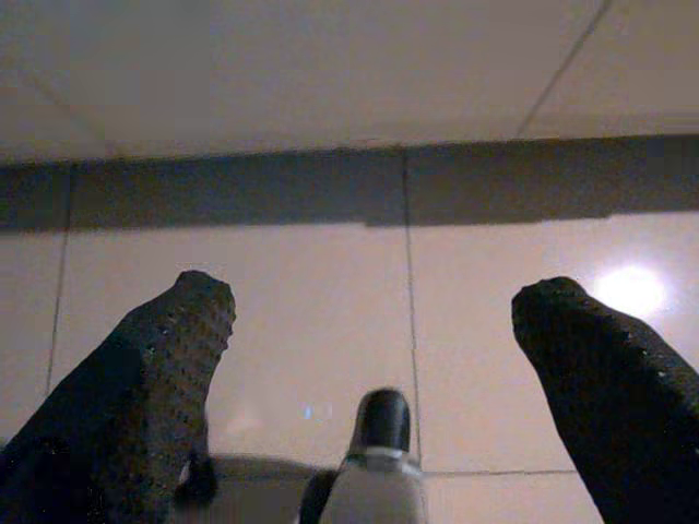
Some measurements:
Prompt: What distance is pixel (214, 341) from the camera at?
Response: 9.0cm

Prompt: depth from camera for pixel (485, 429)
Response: 62.8cm

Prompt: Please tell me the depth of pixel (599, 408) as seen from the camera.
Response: 7.4cm

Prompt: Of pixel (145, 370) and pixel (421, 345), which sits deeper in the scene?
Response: pixel (421, 345)

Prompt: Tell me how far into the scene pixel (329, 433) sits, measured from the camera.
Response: 63.8cm

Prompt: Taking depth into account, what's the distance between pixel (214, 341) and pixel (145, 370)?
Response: 2.5cm

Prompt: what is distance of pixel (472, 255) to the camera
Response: 68.3cm

